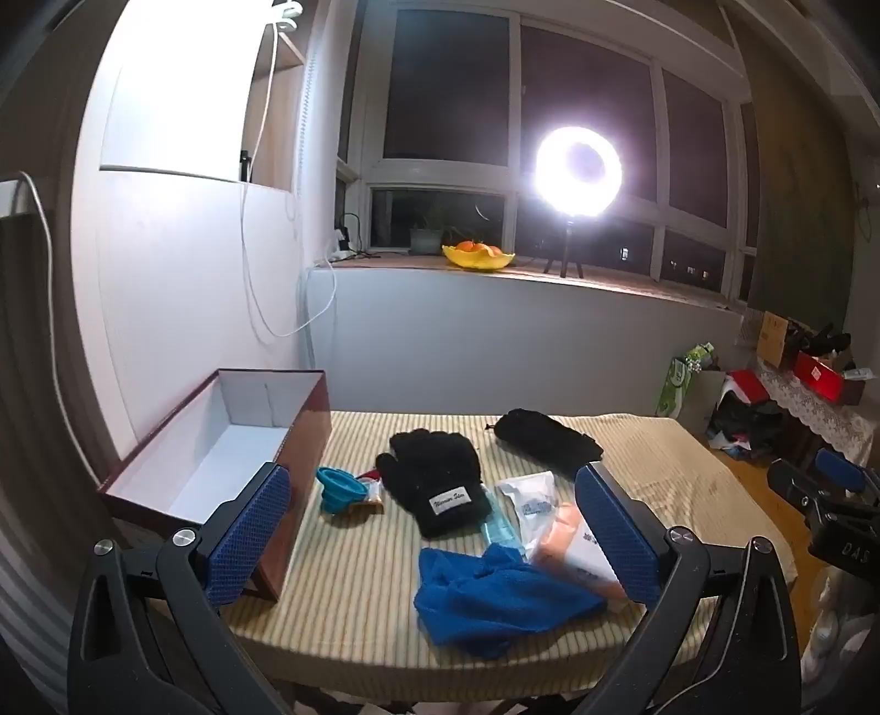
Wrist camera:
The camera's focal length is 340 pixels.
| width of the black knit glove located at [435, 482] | 11.2 centimetres. |
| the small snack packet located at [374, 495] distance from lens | 36.0 centimetres. |
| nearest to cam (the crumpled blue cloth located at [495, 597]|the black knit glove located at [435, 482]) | The crumpled blue cloth. |
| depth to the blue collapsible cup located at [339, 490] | 32.7 centimetres. |
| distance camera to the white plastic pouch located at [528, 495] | 36.3 centimetres. |
